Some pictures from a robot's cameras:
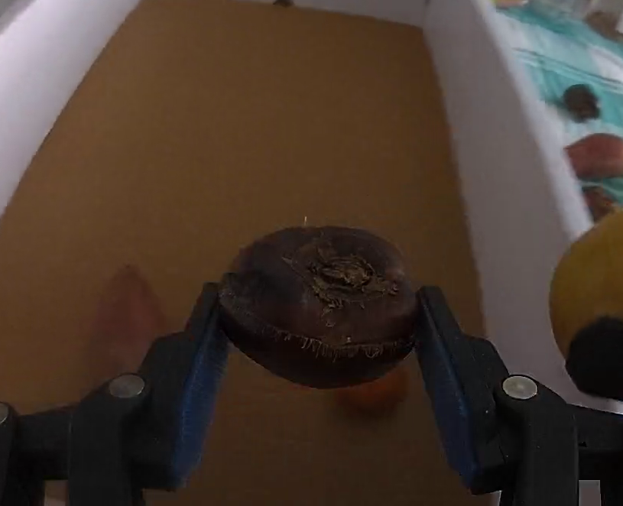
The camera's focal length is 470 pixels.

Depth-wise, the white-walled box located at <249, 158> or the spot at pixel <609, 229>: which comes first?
The spot at pixel <609, 229>
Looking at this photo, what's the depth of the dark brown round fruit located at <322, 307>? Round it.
0.10 meters
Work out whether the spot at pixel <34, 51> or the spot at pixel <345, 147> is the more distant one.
The spot at pixel <345, 147>
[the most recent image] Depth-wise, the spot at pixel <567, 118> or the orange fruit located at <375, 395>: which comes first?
The orange fruit located at <375, 395>
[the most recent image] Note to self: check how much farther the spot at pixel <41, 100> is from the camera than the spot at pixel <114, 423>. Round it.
0.19 meters
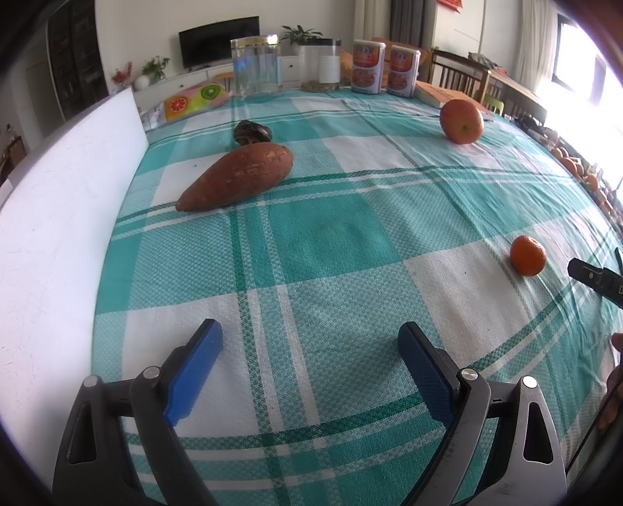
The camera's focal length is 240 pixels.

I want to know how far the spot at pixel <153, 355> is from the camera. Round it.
0.10 meters
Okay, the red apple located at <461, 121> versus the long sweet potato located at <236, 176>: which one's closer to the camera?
The long sweet potato
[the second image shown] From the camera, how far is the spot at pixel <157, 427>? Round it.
0.04 meters
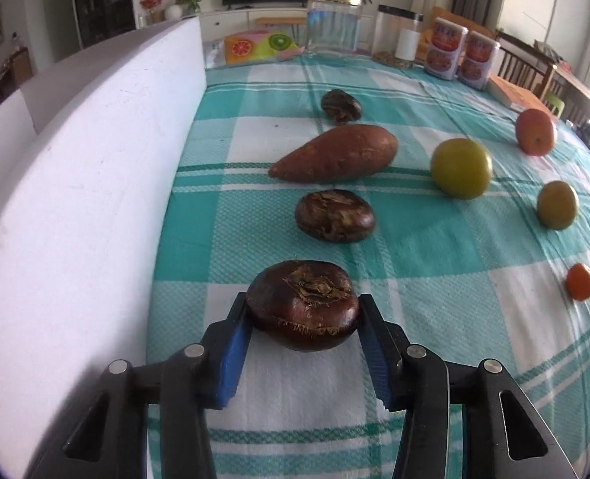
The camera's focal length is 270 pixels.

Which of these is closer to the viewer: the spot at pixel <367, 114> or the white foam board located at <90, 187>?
The white foam board located at <90, 187>
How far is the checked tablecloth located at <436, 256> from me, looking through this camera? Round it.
0.15 meters
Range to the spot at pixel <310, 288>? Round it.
0.10 meters
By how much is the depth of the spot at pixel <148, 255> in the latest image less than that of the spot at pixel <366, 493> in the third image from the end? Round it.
0.06 meters
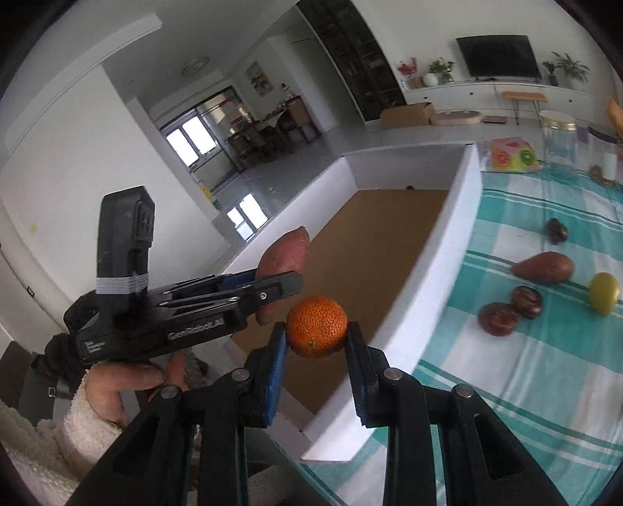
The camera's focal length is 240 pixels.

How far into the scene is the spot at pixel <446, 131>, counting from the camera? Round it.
1.78 meters
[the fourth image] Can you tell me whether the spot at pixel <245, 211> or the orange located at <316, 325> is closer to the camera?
The orange located at <316, 325>
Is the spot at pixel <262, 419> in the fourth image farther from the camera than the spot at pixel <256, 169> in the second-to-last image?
No
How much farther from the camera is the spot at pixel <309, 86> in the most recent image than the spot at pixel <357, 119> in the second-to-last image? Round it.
3.03 meters
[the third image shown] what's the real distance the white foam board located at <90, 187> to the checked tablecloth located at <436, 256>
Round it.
0.18 meters
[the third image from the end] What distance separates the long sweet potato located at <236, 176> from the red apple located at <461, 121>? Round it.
0.29 meters
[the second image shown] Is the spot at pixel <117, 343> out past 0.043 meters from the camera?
Yes
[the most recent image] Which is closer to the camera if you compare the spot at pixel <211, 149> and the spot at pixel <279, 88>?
The spot at pixel <279, 88>
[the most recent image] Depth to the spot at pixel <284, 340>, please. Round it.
0.10 meters
